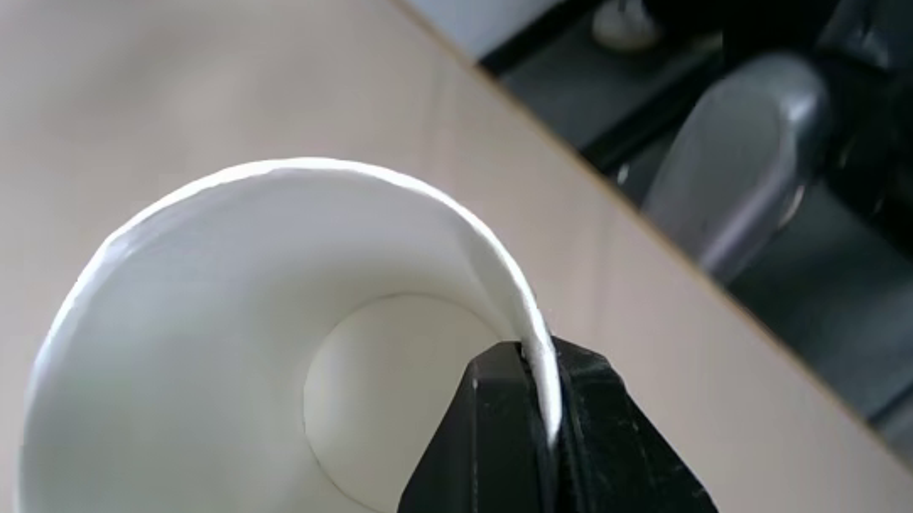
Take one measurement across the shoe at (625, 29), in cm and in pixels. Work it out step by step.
Real span ≈ 8.7 cm
Endpoints: (608, 1), (637, 50)
Span in the image = √((637 − 608)² + (50 − 1)²) = 57 px
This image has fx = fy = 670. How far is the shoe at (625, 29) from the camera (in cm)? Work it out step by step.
Depth = focal length × real span ÷ span in the image = 670 × 8.7 ÷ 57 = 102.3 cm
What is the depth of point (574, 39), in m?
1.03
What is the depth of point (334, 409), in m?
0.15
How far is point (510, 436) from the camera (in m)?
0.07
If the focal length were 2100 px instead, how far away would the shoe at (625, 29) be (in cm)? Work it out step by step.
Depth = focal length × real span ÷ span in the image = 2100 × 8.7 ÷ 57 = 320.5 cm
